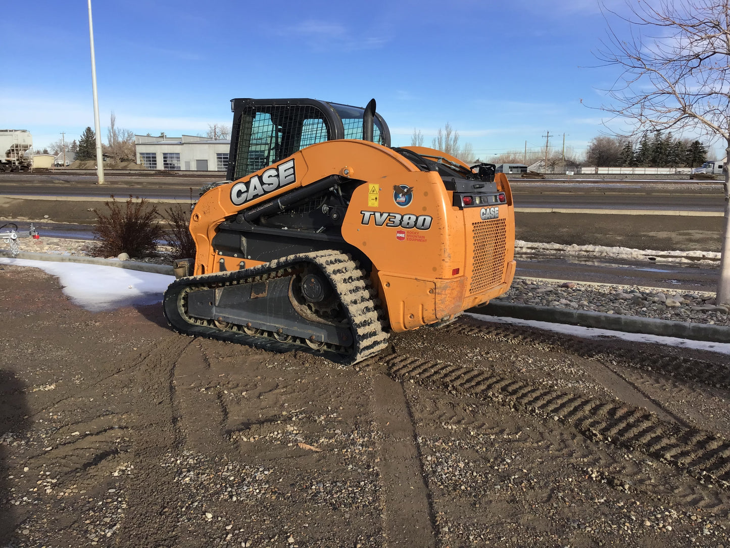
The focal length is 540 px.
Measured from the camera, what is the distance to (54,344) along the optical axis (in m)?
5.72

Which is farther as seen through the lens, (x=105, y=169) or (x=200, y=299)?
(x=105, y=169)

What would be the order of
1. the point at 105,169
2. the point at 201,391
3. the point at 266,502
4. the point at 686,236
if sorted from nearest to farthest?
the point at 266,502 → the point at 201,391 → the point at 686,236 → the point at 105,169

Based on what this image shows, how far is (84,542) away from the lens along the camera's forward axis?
2693mm

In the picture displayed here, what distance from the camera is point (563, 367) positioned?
5.16 meters

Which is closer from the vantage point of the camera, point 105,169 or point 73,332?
point 73,332

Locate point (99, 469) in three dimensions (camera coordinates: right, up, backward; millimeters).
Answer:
(-1632, -1205, -3326)

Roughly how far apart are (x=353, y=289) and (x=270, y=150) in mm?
2116

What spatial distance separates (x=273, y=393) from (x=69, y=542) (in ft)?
6.53

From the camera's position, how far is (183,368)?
5.08 m

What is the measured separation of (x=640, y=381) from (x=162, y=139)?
7924cm

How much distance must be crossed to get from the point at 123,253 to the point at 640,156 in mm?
65760

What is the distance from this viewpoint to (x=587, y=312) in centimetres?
661

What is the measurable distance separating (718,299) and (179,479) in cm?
699

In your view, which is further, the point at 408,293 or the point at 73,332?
the point at 73,332

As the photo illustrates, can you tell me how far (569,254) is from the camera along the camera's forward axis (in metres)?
12.8

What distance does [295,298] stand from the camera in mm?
5367

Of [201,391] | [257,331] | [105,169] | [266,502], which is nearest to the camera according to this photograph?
[266,502]

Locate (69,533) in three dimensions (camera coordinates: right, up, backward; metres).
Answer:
(-1.50, -1.32, -2.75)

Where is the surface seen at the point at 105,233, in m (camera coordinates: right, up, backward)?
(-5.37, 0.83, -11.20)

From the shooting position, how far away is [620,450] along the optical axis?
3.66 meters

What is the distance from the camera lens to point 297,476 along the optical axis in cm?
330

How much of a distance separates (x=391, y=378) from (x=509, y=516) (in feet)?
6.74
